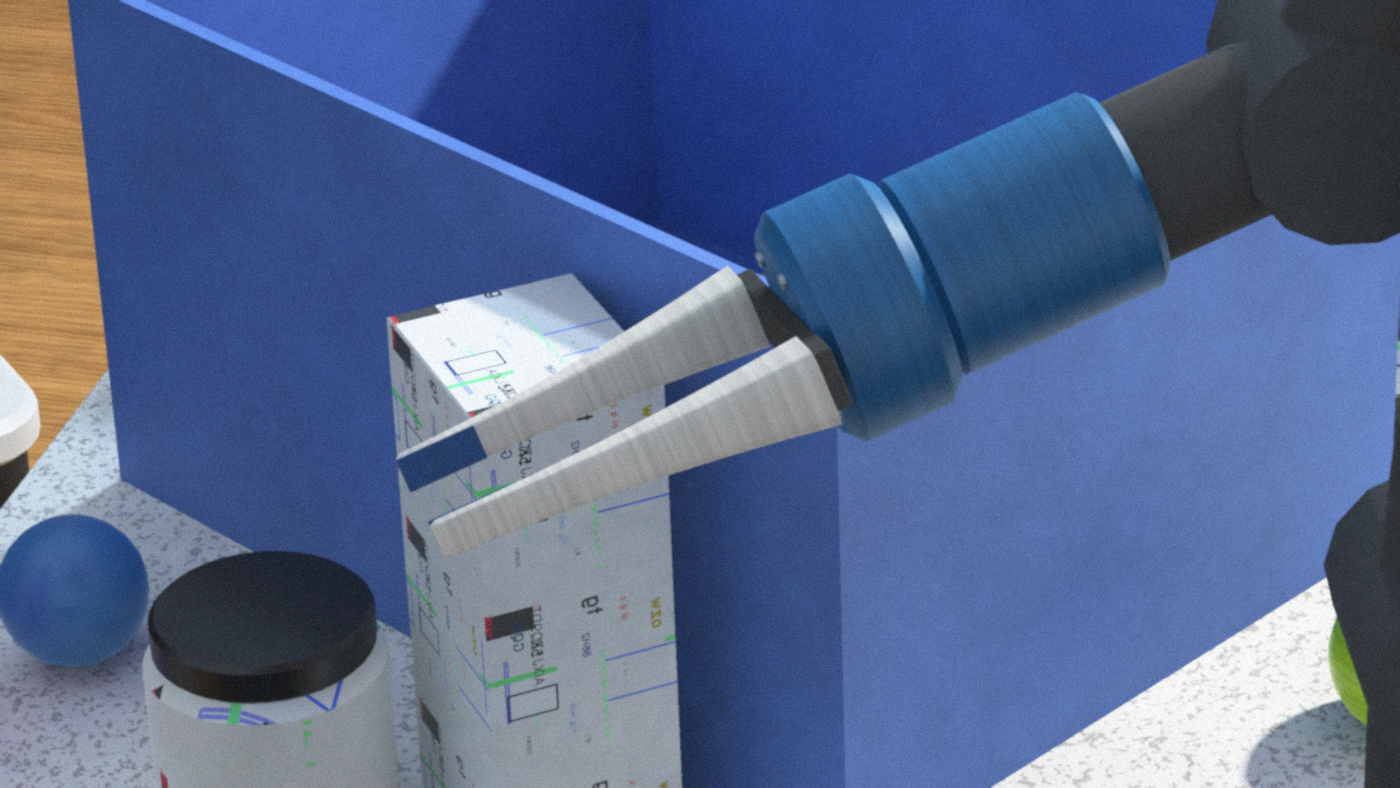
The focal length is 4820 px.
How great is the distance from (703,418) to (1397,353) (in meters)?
0.524

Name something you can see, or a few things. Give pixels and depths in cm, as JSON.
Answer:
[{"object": "jar", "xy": [269, 677], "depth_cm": 162.3}]

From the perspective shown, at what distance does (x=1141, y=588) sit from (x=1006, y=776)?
0.280 feet

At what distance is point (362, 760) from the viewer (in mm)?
1654

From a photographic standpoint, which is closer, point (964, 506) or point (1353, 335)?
point (964, 506)

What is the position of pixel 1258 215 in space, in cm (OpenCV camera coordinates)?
(16.7, -5.3, 144.5)

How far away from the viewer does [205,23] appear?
186.0 centimetres

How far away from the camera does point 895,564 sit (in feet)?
5.336

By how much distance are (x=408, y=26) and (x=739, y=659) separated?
38.7 cm

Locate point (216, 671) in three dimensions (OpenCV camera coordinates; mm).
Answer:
(-163, 93, 1624)

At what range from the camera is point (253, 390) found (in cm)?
182.4

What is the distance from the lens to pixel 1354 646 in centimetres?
146.4

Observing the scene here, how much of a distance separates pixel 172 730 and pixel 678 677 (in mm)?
180

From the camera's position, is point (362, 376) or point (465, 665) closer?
point (465, 665)

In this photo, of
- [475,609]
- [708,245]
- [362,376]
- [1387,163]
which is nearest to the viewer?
[1387,163]

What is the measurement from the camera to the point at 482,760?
5.390 ft

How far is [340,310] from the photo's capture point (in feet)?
5.778

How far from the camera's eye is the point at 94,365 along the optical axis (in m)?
3.878
